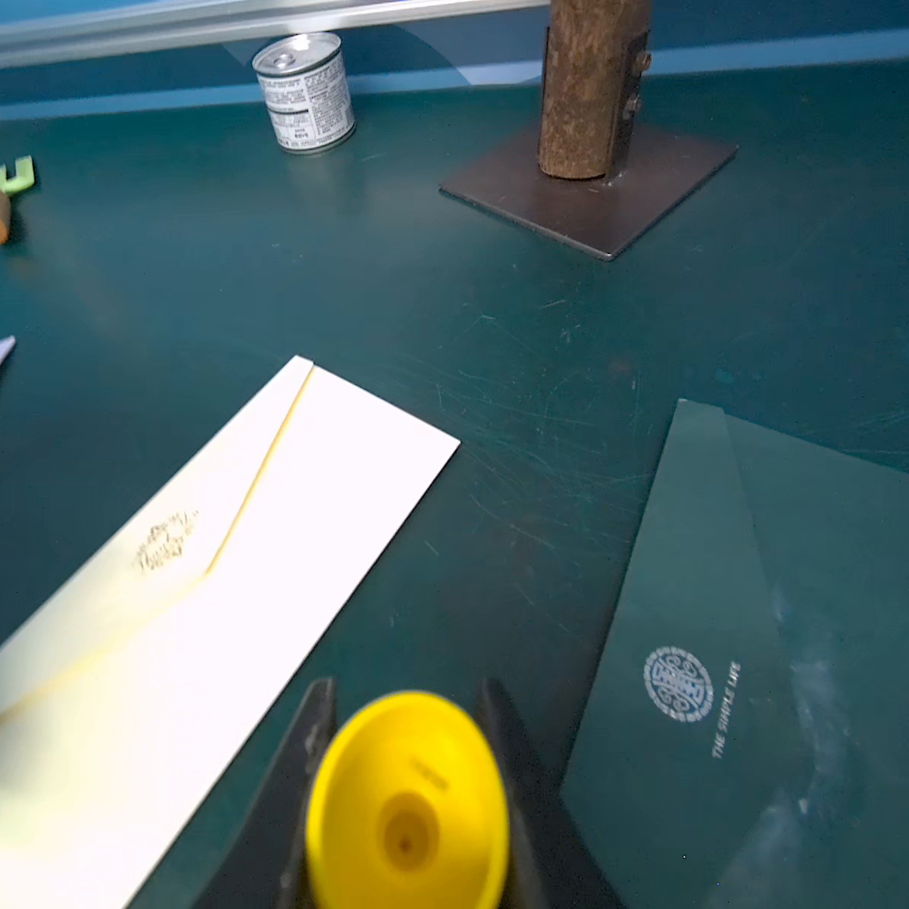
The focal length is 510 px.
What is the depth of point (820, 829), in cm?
14.5
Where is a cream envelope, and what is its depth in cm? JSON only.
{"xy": [68, 759], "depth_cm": 18.8}
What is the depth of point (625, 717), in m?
0.168
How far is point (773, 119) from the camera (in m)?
0.381
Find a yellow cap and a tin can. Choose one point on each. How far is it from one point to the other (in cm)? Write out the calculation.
Yellow cap: at (417, 755), depth ~ 7.1 cm
Tin can: at (301, 64), depth ~ 43.4 cm
Offset across the image ~ 33.8 cm
Depth offset = 43.4 - 7.1 = 36.3 cm
Total distance = sqrt(offset across the image**2 + depth offset**2) = sqrt(33.8**2 + 36.3**2) = 49.6 cm
